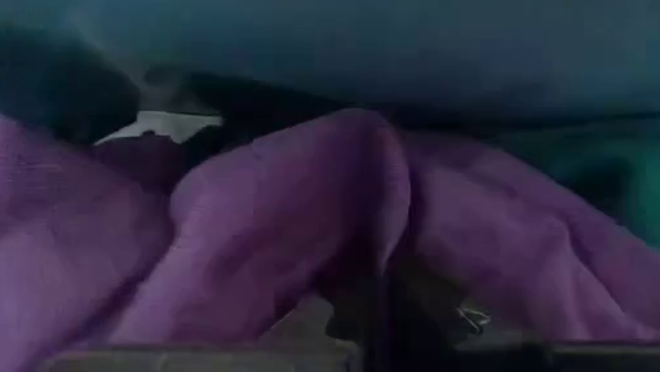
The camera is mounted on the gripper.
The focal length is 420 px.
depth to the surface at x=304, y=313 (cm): 7
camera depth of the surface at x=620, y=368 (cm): 3
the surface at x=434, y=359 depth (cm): 6
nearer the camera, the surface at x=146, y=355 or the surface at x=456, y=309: surface at x=146, y=355
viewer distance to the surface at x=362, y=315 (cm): 7
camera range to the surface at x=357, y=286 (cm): 8
